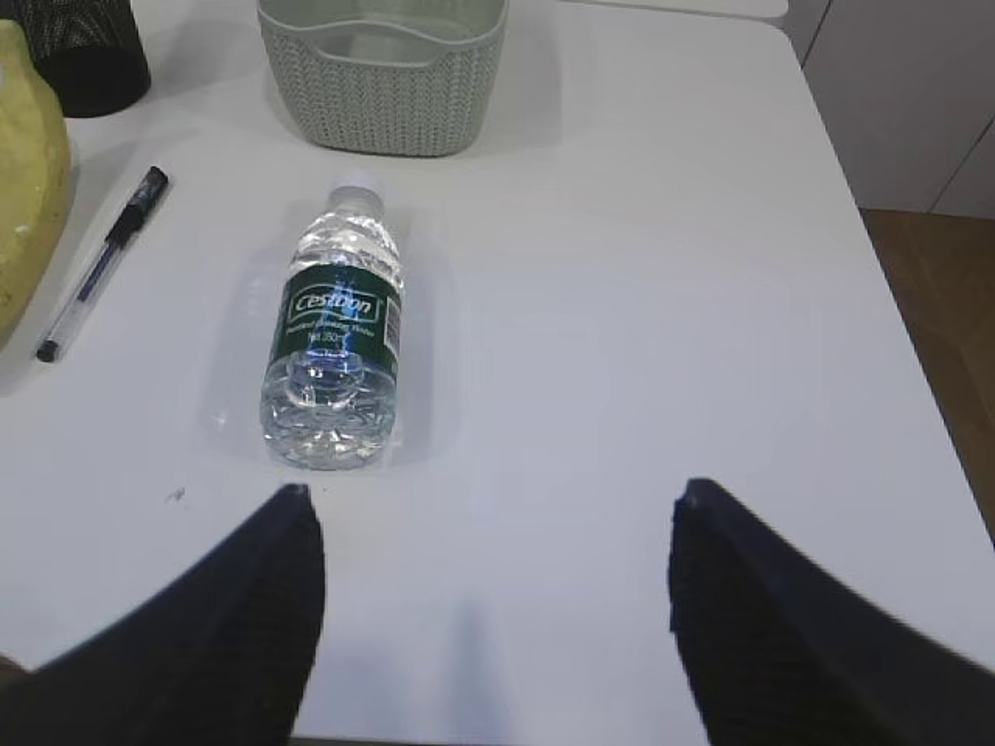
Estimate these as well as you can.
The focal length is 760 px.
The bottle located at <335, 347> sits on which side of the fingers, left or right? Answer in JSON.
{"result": "left"}
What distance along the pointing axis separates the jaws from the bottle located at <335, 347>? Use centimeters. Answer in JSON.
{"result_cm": 21.1}
